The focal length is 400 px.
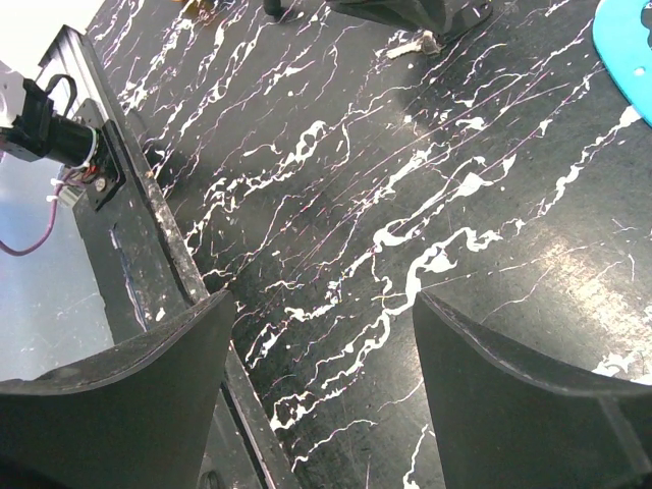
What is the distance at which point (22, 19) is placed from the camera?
678mm

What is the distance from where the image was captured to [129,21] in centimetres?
60.4

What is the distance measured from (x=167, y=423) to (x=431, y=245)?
245 mm

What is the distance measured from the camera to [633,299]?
0.233 meters

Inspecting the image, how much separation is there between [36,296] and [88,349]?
0.178 m

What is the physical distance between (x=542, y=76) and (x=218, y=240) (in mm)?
321

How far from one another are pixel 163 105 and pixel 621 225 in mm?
511

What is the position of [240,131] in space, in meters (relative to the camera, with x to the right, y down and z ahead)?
(-0.093, -0.126, 0.432)

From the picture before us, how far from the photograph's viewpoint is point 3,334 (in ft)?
2.079

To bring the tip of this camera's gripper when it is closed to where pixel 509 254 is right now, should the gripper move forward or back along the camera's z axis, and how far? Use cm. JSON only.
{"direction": "forward", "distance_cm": 12.3}

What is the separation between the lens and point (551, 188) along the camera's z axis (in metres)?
0.266

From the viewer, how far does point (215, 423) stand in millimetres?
380

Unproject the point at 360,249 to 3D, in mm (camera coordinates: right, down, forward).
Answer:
(28, 0, 332)

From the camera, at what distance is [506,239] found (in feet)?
0.901

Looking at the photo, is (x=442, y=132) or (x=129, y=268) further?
(x=129, y=268)

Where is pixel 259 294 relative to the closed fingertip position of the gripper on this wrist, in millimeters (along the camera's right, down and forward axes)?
(-62, 24, 228)

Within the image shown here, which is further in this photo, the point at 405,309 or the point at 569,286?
the point at 405,309

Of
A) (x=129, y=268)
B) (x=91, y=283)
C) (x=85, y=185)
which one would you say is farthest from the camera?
(x=85, y=185)

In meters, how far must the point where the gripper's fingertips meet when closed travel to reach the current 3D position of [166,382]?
0.071

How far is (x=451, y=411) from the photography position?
0.345 ft

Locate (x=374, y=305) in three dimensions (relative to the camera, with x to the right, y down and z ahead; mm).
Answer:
(38, 45, 316)

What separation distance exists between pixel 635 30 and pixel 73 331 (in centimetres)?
65.2

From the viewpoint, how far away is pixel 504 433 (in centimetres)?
7.4

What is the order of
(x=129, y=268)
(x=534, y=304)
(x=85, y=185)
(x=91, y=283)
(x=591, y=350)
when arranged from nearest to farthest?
(x=591, y=350), (x=534, y=304), (x=129, y=268), (x=91, y=283), (x=85, y=185)

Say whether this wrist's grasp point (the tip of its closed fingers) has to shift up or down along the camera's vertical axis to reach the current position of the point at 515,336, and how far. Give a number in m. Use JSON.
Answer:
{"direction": "down", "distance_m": 0.038}

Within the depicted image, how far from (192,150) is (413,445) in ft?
1.266

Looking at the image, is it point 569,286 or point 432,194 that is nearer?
point 569,286
